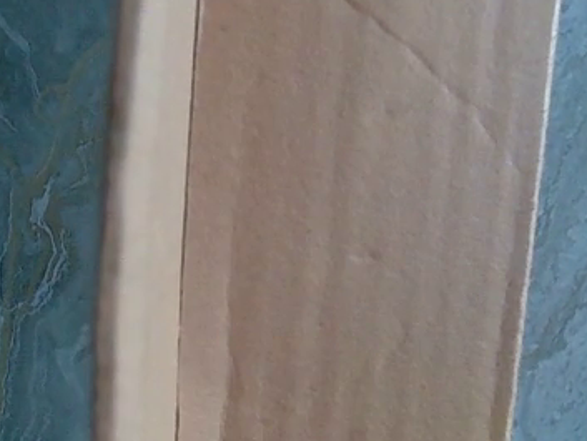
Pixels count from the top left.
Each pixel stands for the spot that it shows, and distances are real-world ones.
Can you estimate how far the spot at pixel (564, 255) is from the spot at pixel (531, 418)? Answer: around 0.050m
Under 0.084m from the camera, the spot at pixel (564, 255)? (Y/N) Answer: N
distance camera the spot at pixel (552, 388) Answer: around 0.192m
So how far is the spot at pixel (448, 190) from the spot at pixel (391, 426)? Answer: around 0.024m
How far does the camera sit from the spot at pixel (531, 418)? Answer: around 0.191m
